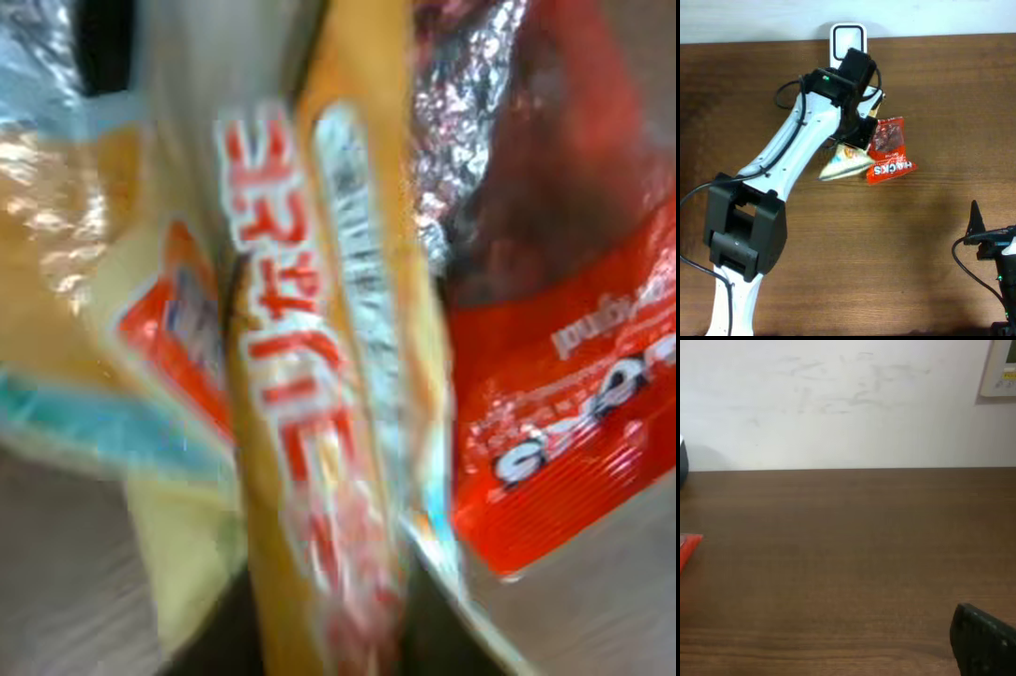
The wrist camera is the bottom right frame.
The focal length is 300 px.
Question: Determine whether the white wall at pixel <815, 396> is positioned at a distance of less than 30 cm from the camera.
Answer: No

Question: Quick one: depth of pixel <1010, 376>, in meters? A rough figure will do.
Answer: 0.60

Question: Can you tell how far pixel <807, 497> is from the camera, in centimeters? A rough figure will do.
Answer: 52

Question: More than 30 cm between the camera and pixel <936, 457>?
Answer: Yes

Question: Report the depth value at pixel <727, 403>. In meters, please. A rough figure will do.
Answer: 0.54

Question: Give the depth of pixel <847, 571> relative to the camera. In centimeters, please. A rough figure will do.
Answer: 36

